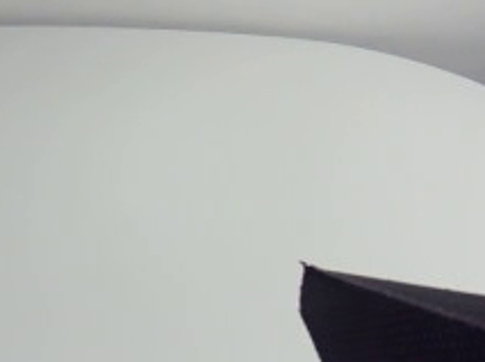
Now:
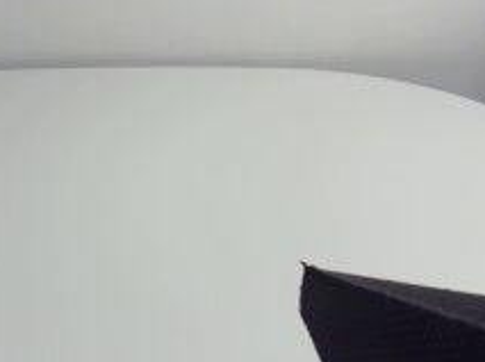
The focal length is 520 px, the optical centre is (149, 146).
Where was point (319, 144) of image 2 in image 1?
[328, 121]
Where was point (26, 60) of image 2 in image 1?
[29, 18]
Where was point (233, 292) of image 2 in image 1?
[235, 273]
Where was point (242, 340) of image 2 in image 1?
[242, 324]
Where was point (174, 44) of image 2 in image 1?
[182, 8]
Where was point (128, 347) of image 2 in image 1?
[126, 326]
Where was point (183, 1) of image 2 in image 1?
out of view
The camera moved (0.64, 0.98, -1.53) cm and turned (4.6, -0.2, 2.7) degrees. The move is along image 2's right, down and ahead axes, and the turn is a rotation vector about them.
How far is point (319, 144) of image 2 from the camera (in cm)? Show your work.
Match in image 1: (328, 121)
Lens distortion: too large to triangulate
Depth ≈ 55.4 cm
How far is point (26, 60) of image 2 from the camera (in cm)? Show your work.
Match in image 1: (29, 18)
Lens distortion: too large to triangulate
Depth ≈ 79.7 cm
